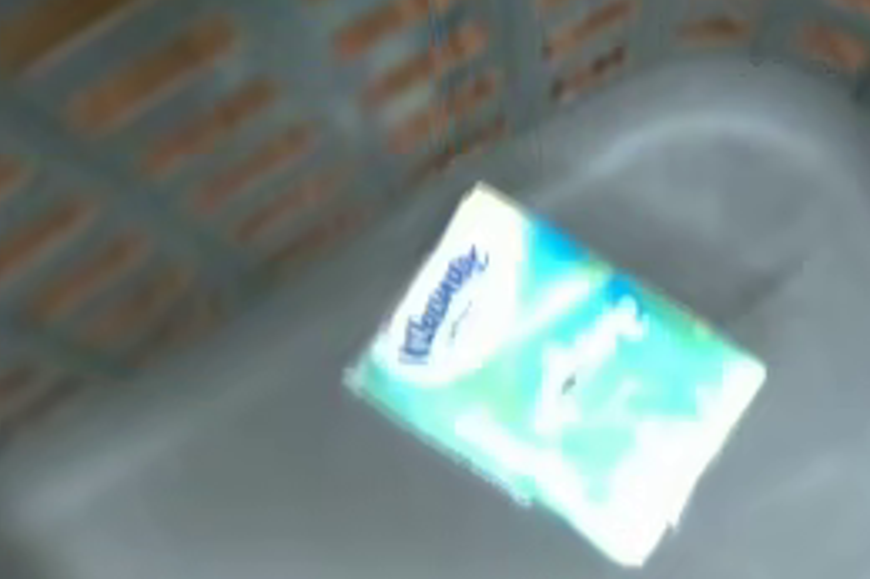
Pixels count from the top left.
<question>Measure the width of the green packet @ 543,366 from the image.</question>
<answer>My estimate is 2.0 inches.</answer>
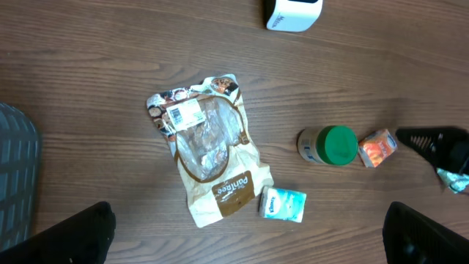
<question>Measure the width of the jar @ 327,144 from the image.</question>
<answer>My estimate is 2.3 inches.</answer>
